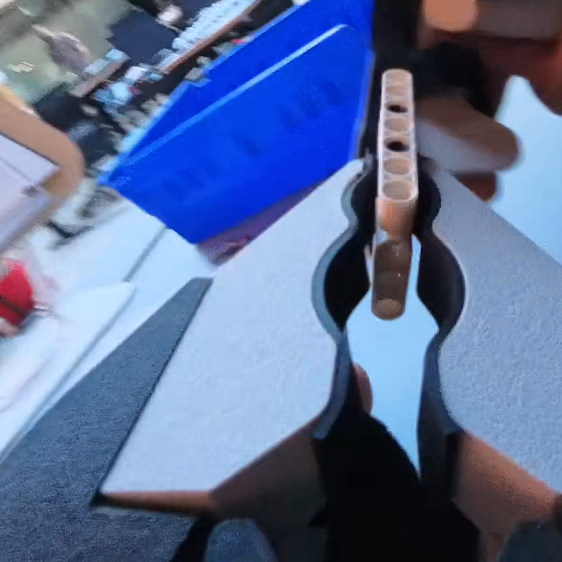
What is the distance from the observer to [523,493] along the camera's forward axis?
0.064m

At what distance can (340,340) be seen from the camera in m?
0.085

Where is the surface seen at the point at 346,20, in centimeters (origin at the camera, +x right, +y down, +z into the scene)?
(7.2, -27.5, 57.3)

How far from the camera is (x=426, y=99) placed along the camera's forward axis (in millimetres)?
200

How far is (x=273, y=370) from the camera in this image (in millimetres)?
82

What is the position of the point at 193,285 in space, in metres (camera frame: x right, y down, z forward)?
(-0.013, 0.000, 0.101)

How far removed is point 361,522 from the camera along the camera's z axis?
0.220 m

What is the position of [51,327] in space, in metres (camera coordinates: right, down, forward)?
(-0.234, 0.044, 0.686)

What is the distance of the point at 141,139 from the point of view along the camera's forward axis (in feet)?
1.978

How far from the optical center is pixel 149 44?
155.72 inches

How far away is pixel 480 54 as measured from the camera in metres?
0.200

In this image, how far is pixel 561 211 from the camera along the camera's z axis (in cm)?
26.1
